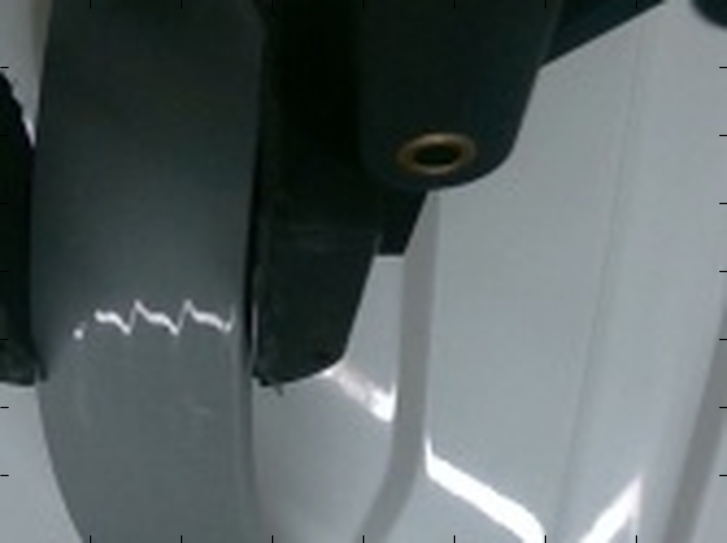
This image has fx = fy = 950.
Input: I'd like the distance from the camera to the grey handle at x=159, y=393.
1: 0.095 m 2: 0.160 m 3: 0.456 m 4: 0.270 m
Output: 1
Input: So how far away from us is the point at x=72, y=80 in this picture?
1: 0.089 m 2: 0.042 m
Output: 1
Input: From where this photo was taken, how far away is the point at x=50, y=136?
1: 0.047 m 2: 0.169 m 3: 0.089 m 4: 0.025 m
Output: 3
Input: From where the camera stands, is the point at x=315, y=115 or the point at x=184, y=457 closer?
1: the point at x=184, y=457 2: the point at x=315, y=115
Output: 2
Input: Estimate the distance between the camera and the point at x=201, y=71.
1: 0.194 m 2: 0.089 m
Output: 2
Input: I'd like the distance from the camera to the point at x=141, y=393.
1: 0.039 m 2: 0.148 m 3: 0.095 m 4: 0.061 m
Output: 3
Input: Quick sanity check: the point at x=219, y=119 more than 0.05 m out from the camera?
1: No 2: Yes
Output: 2
